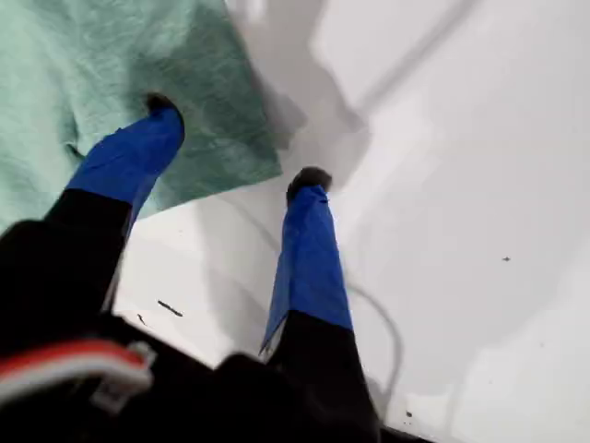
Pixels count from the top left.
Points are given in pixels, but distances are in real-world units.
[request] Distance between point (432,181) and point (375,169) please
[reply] approximately 2.2 cm
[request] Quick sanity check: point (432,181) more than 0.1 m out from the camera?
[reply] yes
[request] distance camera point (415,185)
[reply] approximately 17.6 cm
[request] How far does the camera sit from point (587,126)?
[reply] approximately 14.5 cm
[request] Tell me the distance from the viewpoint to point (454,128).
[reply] approximately 15.9 cm
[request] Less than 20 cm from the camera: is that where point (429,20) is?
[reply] yes
